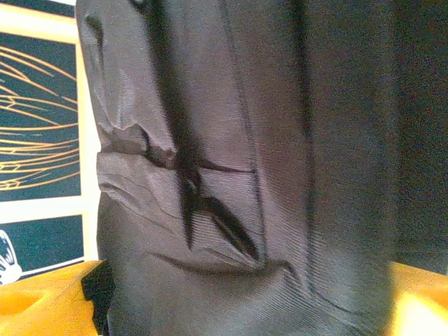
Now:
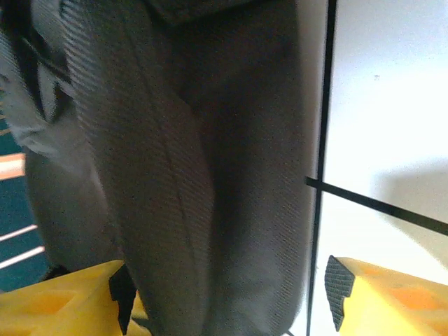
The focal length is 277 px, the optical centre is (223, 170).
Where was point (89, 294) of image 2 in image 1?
on the gripper
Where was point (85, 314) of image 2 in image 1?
on the gripper
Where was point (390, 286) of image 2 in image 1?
on the gripper
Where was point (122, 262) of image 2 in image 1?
on the gripper
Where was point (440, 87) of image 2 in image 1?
out of view
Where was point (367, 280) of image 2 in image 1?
on the gripper
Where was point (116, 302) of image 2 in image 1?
on the gripper
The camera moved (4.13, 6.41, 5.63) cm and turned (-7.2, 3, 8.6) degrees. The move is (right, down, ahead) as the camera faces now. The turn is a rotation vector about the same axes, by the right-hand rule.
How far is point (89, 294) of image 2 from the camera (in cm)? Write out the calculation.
Same point in image 1: it moves with the camera, so can't triangulate
Depth ≈ 6.7 cm
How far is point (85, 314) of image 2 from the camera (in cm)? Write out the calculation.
Same point in image 1: it moves with the camera, so can't triangulate
Depth ≈ 6.3 cm
